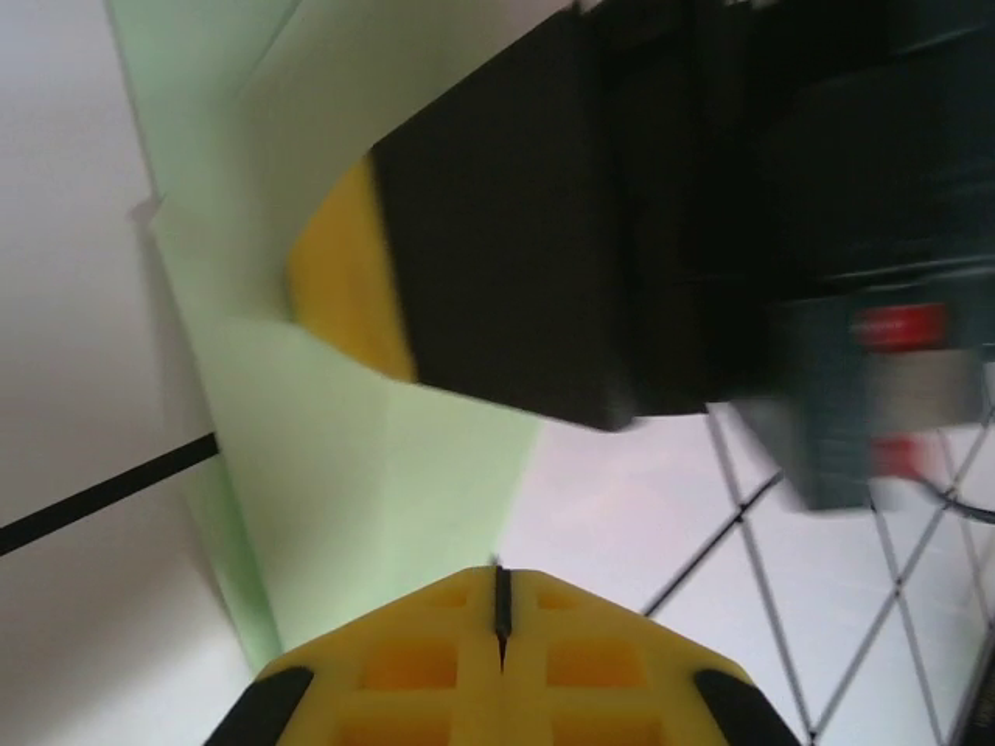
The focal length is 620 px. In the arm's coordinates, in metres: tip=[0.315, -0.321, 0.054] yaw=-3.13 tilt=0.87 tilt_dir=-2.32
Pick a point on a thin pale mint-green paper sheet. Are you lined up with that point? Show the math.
Thin pale mint-green paper sheet: pixel (375, 482)
Where the gripper would land if lowered vertically: (365, 560)
Error right in the picture ≈ 0.002 m
Error up in the picture ≈ 0.016 m
Picture right, in the arm's axes = (cos(yaw), sin(yaw)) = (cos(-3.13), sin(-3.13)) = (-1.000, -0.012)
Picture up, in the arm's axes = (-sin(yaw), cos(yaw)) = (0.012, -1.000)
Move = error right × picture right + error up × picture up = 0.002 × (-1.000, -0.012) + 0.016 × (0.012, -1.000) = (-0.002, -0.016) m
Target = tip + move = (0.315, -0.321) + (-0.002, -0.016) = (0.313, -0.337) m
Length of the move = √((-0.002)² + (-0.016)²) = 0.016 m
Lined up (within 0.02 m)? 0.016 < 0.02, so yes
